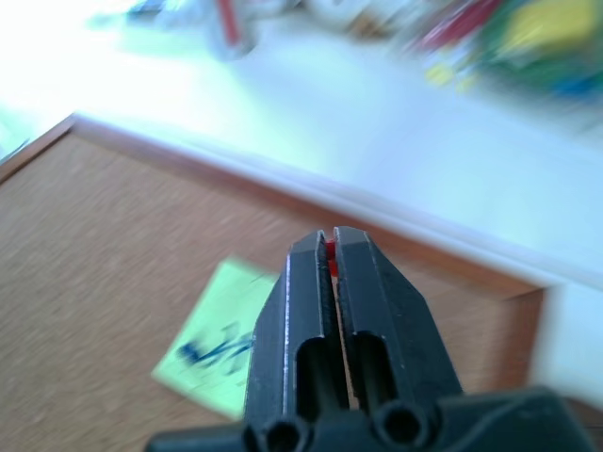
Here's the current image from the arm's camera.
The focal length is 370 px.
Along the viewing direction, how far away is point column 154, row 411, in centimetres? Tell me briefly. Estimated at 18.3 centimeters.
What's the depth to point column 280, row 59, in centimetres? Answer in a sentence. It's roughly 39.3 centimeters from the lens.
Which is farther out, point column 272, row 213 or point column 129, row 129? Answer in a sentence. That would be point column 129, row 129.
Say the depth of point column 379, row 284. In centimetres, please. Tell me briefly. Roughly 7.2 centimeters.
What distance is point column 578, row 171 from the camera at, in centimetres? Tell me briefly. Around 27.6 centimeters.
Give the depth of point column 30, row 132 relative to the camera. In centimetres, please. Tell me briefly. Maybe 32.7 centimeters.
